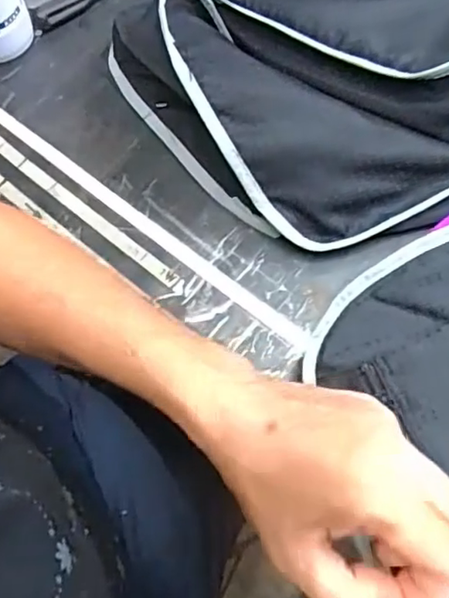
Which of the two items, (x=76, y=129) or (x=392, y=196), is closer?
(x=392, y=196)

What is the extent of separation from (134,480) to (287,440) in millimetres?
219

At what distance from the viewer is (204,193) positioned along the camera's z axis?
514 millimetres

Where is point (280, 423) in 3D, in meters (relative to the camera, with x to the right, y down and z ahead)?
(0.028, 0.061, 0.316)

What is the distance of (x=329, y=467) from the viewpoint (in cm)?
29.6

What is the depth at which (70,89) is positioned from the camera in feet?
1.859

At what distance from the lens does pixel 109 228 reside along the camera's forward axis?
50.6cm

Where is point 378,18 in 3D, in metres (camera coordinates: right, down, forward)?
(0.132, -0.238, 0.459)

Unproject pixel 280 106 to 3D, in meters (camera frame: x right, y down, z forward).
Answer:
(0.045, -0.156, 0.448)

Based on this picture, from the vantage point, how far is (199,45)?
0.453 metres

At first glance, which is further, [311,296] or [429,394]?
[311,296]

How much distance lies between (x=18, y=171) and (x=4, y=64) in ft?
0.467

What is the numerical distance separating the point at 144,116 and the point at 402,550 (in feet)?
1.350

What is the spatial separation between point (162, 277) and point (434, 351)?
0.220 m

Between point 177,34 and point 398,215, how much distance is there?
23.9 centimetres

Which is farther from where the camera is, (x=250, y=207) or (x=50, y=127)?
(x=50, y=127)

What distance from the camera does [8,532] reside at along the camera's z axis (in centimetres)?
31.3

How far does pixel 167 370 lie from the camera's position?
1.102ft

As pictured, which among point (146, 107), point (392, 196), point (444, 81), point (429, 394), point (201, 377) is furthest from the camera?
point (146, 107)

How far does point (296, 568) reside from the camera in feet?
1.010

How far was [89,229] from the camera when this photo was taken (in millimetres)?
507

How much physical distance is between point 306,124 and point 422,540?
0.294 m

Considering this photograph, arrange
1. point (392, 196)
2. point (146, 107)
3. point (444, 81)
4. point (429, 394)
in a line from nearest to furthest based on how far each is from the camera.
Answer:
1. point (429, 394)
2. point (444, 81)
3. point (392, 196)
4. point (146, 107)
